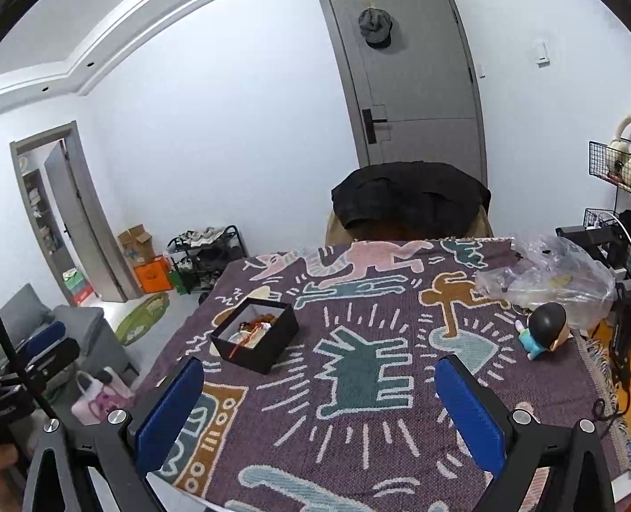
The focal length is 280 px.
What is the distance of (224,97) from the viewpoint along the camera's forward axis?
1678mm

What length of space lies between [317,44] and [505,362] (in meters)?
1.92

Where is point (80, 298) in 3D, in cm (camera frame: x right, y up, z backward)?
(-312.9, -47.9, -264.7)

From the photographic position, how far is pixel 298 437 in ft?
0.97

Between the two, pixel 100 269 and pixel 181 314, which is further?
pixel 100 269

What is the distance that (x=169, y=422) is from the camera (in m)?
0.07

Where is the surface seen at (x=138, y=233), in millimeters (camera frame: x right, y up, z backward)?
(-1772, 259, -2347)

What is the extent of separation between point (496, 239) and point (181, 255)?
230.4cm

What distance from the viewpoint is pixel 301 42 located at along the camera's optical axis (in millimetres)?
1420

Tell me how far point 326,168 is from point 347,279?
139.5cm

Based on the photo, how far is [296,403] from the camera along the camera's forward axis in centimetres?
34.5

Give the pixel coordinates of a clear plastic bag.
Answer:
(547,276)

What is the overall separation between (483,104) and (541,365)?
5.655 feet

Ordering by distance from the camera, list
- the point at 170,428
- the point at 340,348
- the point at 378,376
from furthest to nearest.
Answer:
the point at 340,348, the point at 378,376, the point at 170,428

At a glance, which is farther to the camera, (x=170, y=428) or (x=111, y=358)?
(x=111, y=358)

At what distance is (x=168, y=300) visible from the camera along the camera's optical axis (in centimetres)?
231.9

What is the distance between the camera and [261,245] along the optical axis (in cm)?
221.9

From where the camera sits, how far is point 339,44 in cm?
138.5
